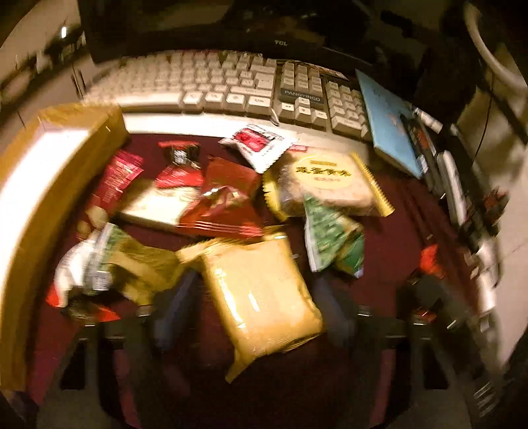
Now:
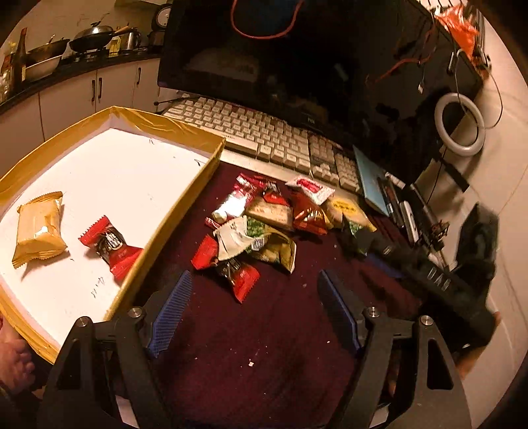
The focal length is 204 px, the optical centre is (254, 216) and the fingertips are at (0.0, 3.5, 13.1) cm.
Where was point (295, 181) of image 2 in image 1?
[236, 134]
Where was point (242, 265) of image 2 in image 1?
[93, 309]
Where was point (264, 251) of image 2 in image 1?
[125, 287]
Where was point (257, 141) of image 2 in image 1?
[185, 88]
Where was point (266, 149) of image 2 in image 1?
[194, 97]
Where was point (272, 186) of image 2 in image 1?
[178, 156]
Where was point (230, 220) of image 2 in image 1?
[91, 233]
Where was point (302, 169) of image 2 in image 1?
[256, 111]
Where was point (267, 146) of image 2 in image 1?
[197, 92]
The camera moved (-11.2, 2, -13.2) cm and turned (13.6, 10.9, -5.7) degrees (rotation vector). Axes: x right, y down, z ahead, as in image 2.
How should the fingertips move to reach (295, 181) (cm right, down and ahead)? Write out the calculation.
Same point in image 1: (236, 134)
Lens distortion: small
Corrected for the turn = (236, 134) rotated by (-13.6, -10.9, 5.7) degrees = (204, 181)
Parallax in x = 204 - 295 = -91 px
Pixels from centre = 204 - 254 = -50 px
Depth = (focal length · move right - pixels from centre · move ahead) / parallax = (204 · (-11.2) - (-50) · (-13.2)) / (-91) = (-2284.8 - 660) / (-91) = -2944.8 / (-91) = 32.4 cm
Right of the camera ≈ 6.5 cm
Down from the camera ≈ -5.7 cm
From the fingertips = (right, down, depth) - fingertips = (6.5, -5.7, 32.4) - (0.0, 3.5, 13.1) = (6.5, -9.2, 19.3) cm
Between the fingers? no
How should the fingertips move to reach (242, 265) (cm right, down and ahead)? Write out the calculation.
Same point in image 1: (93, 309)
Lens distortion: too large to triangulate
Depth ≈ 18.3 cm
Right of the camera = (x - centre x) · depth / focal length = (242 - 254) · 18.3 / 204 = -1.1 cm
Down from the camera = (y - centre y) · depth / focal length = (265 - 216) · 18.3 / 204 = 4.4 cm
From the fingertips = (right, down, depth) - fingertips = (-1.1, 4.4, 18.3) - (0.0, 3.5, 13.1) = (-1.1, 0.9, 5.2) cm
Between the fingers? no
